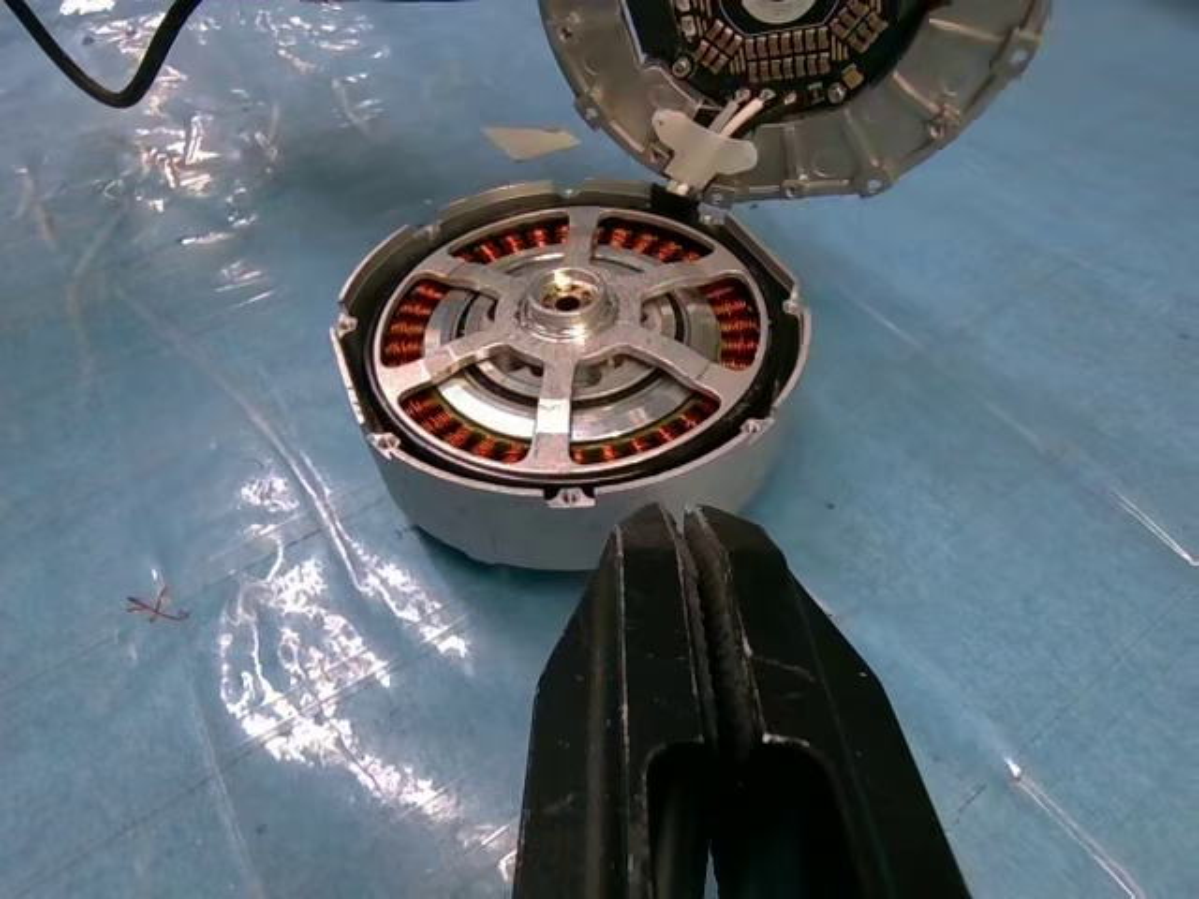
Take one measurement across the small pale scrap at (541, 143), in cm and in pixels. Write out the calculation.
Real span ≈ 2.8 cm
Opposite edges: (493, 142), (575, 145)
Span in pixels = √((575 − 493)² + (145 − 142)²) = 82 px
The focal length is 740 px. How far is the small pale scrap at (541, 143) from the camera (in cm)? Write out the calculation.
Distance from the camera = focal length × real span ÷ span in pixels = 740 × 2.8 ÷ 82 = 25.3 cm
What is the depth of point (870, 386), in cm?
17.7
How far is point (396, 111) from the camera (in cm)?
26.7
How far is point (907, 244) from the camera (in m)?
0.21
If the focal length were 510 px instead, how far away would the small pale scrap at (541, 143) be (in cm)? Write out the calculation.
Distance from the camera = focal length × real span ÷ span in pixels = 510 × 2.8 ÷ 82 = 17.4 cm
